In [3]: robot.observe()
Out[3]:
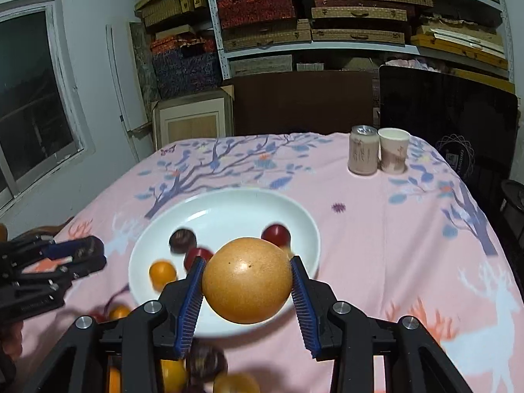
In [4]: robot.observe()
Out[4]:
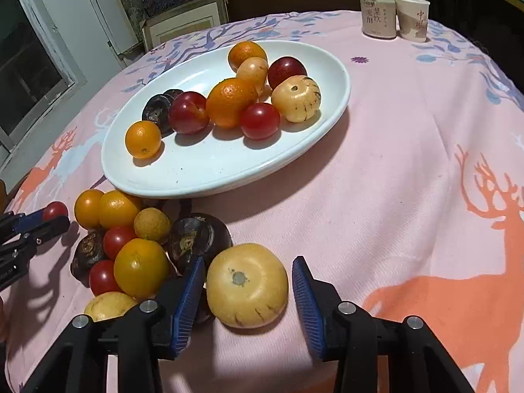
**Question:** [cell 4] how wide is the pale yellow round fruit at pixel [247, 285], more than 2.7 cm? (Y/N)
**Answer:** Y

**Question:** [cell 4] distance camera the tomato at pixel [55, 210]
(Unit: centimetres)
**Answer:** It's 17.6 cm away.

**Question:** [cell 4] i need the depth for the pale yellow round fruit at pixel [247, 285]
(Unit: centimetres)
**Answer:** The pale yellow round fruit at pixel [247, 285] sits about 10.2 cm away.

